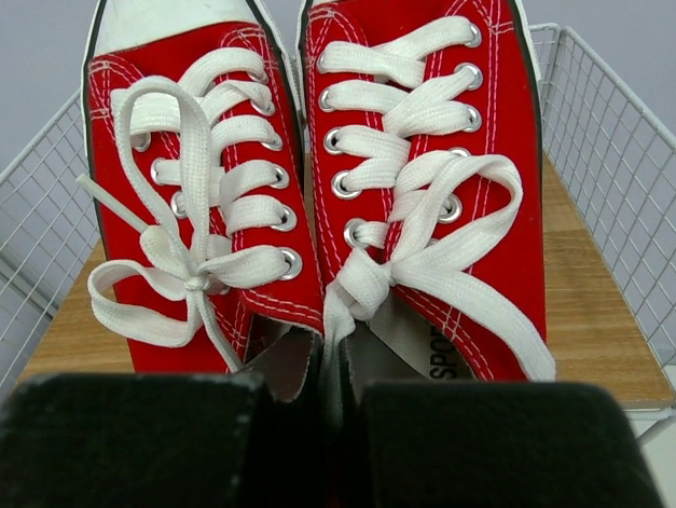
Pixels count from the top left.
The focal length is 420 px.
Question: Need depth of the point at column 341, row 95 from the camera. (Unit: centimeters)
Answer: 12.6

Question: Is the gap between the camera and the point at column 435, row 191 smaller than 18cm? Return a boolean.
Answer: True

Question: Let me know the depth of the point at column 244, row 152. (Unit: centimeters)
Answer: 12.4

Question: Along the viewing direction, how far away is the point at column 270, row 83 (centimeters)?
Answer: 13.5

Question: From the camera, how far is the point at column 330, row 99 (centimeters)?
Answer: 12.6

Question: Let me know whether the point at column 153, row 133 is farther from the camera than 8cm. Return a boolean.
Answer: True

Question: Where along the depth axis is the point at column 221, row 312, counting from the camera (centimeters)?
Answer: 12.1

